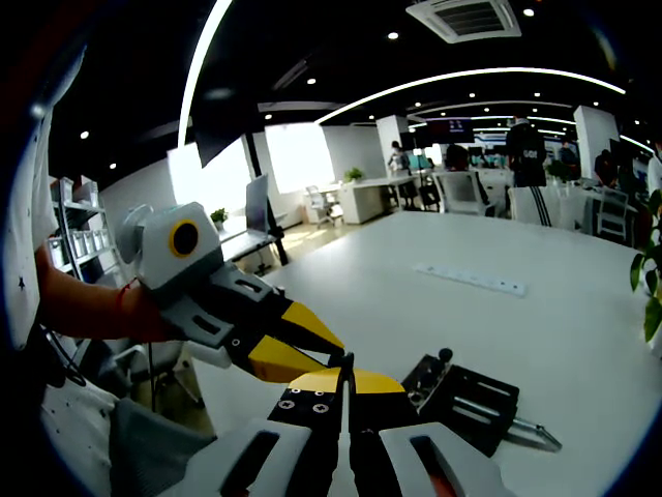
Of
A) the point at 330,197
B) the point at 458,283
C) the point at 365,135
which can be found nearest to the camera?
the point at 458,283

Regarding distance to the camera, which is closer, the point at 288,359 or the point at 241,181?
the point at 288,359

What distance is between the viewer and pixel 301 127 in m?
4.612

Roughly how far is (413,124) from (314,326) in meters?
7.528

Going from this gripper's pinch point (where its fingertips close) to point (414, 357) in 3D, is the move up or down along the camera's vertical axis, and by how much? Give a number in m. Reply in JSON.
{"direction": "down", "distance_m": 0.086}

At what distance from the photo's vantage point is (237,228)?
2511mm

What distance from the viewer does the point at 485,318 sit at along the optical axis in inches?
13.55

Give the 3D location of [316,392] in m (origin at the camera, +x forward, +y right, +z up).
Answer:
(0.076, -0.010, -0.050)

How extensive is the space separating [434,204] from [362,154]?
2.912 metres

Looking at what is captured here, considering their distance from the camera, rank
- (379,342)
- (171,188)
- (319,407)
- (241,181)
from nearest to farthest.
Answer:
(319,407), (379,342), (171,188), (241,181)

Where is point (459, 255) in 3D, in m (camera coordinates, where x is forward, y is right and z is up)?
(0.593, 0.356, 0.030)

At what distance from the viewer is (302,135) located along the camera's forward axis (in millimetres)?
4667

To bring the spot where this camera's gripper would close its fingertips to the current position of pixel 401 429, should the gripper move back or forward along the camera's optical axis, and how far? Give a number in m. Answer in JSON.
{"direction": "back", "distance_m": 0.073}

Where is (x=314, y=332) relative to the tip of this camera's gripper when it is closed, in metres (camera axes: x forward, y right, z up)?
(0.017, -0.022, 0.016)

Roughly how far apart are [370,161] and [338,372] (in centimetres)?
687.9

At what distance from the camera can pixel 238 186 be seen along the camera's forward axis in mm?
3797

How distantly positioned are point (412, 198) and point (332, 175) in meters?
2.234

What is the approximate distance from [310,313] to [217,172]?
4436mm

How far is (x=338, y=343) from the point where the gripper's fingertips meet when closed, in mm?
19

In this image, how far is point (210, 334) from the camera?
4.62 inches

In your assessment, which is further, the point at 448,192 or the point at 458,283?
the point at 448,192

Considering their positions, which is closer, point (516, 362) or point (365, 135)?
point (516, 362)

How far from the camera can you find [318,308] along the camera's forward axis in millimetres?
510

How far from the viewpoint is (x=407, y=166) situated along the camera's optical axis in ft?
12.931

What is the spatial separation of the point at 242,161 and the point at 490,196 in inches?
170.56

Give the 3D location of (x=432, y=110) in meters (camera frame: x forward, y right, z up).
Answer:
(4.864, 2.689, 4.557)

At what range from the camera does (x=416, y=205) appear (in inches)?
175.53
